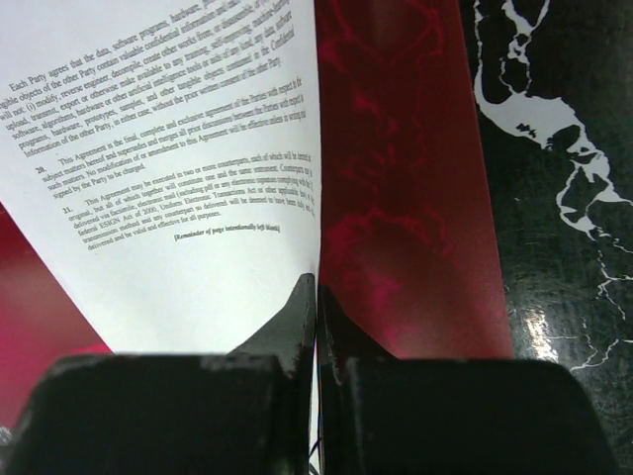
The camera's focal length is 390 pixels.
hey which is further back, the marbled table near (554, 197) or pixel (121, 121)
Pixel (121, 121) lies farther out.

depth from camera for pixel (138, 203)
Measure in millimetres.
185 mm from the camera.

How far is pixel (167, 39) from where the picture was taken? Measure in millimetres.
142 mm or so.

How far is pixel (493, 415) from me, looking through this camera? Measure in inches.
About 1.2 in.

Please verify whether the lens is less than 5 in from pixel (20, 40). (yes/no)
No

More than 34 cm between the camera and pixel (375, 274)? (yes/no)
No

